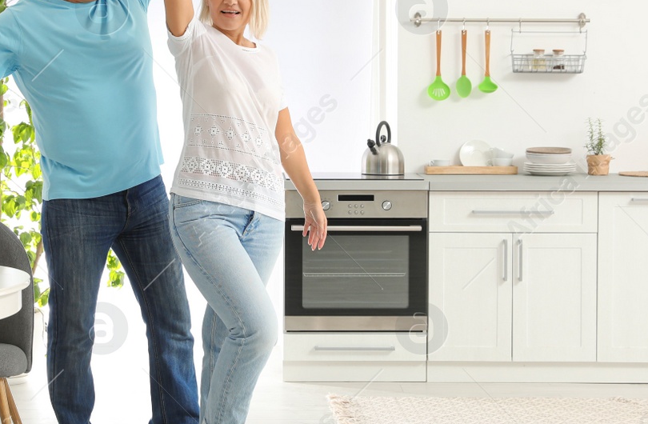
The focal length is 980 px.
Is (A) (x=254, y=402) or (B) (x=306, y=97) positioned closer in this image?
(A) (x=254, y=402)

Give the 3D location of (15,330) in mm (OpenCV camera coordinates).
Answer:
(-807, 309, 2531)

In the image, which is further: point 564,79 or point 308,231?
point 564,79

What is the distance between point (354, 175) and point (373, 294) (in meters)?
0.52

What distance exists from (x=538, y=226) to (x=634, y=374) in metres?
0.69

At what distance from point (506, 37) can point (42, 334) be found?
95.9 inches

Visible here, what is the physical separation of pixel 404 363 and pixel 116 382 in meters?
1.14

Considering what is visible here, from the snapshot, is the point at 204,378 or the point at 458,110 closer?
the point at 204,378

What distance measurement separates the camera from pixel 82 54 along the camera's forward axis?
97.8 inches

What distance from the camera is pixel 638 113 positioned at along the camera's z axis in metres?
4.32

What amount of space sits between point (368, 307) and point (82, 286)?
156cm

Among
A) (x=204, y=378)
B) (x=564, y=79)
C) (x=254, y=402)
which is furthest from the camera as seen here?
(x=564, y=79)

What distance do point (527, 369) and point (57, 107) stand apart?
226 cm

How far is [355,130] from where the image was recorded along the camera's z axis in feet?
14.9

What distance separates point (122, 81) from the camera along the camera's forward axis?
8.34ft

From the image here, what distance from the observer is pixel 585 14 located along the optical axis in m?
4.28

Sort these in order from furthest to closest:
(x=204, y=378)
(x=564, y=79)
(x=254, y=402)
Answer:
(x=564, y=79)
(x=254, y=402)
(x=204, y=378)

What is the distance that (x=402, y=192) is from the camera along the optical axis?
3.87 meters

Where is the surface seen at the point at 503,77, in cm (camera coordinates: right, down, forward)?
(78, -59, 431)

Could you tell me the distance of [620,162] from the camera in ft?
14.2

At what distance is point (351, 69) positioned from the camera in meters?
4.50

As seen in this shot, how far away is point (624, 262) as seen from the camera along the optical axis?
154 inches

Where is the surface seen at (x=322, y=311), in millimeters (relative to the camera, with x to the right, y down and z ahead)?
(-10, 391, 3886)
